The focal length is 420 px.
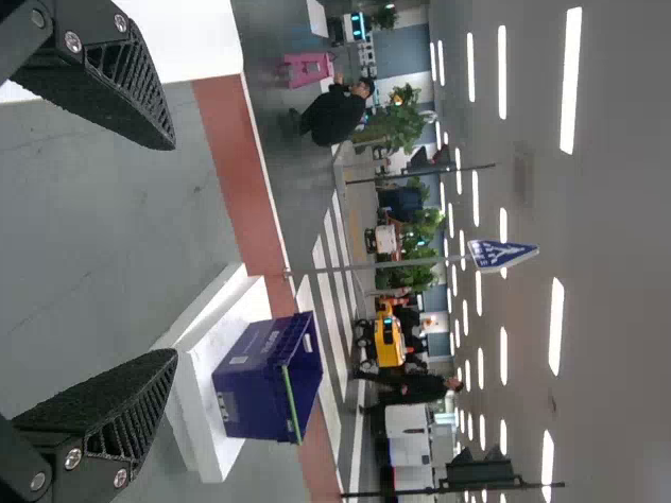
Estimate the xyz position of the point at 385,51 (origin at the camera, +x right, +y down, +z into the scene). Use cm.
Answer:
(118.5, -472.0, 974.3)

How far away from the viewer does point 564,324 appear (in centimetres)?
470.7

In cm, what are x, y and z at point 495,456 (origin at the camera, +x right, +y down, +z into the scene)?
(183.7, 237.0, 477.6)

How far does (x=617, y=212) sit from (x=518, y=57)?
3000mm

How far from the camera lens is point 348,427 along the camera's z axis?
577.6 cm

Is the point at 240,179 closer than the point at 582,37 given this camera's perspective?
Yes

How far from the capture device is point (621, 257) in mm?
3329

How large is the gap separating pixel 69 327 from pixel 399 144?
829.8 centimetres

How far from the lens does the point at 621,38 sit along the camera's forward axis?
2.961m

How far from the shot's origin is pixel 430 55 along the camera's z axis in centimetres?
972.4

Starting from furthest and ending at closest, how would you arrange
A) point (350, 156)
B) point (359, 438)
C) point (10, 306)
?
point (350, 156) → point (359, 438) → point (10, 306)

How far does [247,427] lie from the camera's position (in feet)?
5.872

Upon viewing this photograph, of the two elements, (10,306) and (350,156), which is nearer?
(10,306)

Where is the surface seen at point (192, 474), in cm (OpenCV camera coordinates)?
(-65.2, 102.4, 190.9)

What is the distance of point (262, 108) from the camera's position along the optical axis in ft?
11.468

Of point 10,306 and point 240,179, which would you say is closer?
point 10,306

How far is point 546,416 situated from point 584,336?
81.43 inches

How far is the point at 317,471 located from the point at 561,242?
354.0 cm

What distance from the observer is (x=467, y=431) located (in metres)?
8.722

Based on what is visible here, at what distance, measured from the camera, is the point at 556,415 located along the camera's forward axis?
5304 mm

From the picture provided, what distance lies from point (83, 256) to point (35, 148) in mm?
364

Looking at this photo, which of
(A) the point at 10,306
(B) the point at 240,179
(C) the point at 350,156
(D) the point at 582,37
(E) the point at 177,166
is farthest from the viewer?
(C) the point at 350,156

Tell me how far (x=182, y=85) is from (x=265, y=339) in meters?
1.372
